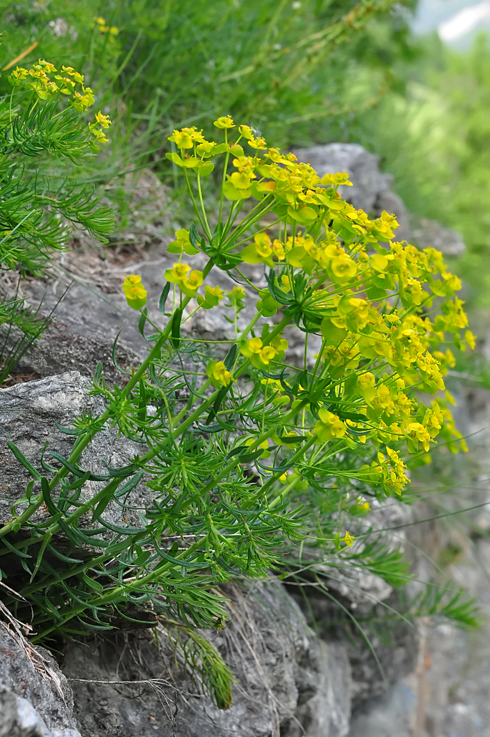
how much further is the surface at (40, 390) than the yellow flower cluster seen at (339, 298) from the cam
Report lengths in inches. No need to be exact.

3 inches.

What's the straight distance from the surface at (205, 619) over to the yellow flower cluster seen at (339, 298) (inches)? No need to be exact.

7 inches.

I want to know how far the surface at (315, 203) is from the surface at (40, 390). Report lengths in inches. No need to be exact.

6 inches.

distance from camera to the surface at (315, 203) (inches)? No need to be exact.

12 inches.

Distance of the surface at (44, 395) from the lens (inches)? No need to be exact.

15 inches.

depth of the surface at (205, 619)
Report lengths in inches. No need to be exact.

15 inches.

